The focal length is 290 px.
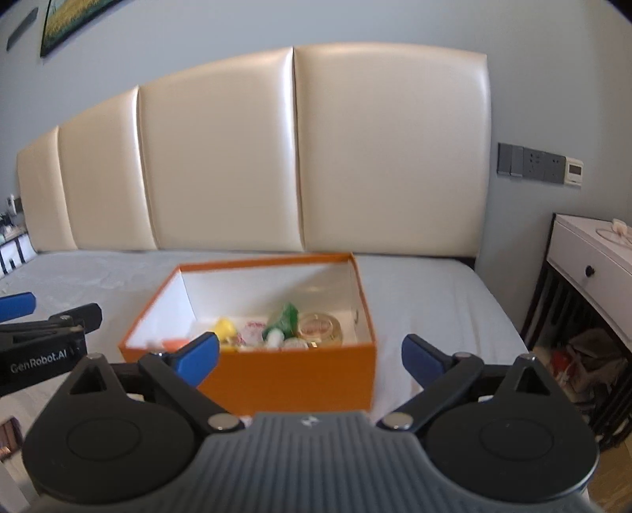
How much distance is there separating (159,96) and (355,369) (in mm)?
769

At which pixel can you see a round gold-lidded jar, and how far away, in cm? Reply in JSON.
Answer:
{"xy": [318, 326], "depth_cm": 42.3}

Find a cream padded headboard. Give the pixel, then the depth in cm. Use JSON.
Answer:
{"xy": [300, 158], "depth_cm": 64.0}

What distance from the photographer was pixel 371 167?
63.1cm

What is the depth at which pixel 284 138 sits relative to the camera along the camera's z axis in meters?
0.621

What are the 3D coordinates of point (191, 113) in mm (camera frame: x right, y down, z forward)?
(-312, -384, 603)

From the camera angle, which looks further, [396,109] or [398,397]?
[396,109]

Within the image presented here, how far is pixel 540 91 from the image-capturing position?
0.536 meters

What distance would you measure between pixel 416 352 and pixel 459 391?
0.041 m

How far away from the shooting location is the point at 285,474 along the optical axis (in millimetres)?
42

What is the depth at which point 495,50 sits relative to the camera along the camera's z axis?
1.676ft

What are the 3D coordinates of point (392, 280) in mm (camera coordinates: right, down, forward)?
(142, 22, 558)

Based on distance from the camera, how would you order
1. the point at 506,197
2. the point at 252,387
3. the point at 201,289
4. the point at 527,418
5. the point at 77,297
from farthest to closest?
1. the point at 506,197
2. the point at 77,297
3. the point at 201,289
4. the point at 252,387
5. the point at 527,418

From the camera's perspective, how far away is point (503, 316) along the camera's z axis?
0.423 meters

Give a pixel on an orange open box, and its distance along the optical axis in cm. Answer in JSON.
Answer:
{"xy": [296, 375], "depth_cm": 26.0}

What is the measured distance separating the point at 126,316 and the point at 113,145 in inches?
20.95

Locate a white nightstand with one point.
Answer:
(592, 257)

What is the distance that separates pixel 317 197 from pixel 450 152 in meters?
0.331

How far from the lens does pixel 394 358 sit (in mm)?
366

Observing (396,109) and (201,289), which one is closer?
(201,289)

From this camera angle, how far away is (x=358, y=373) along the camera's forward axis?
0.866 feet
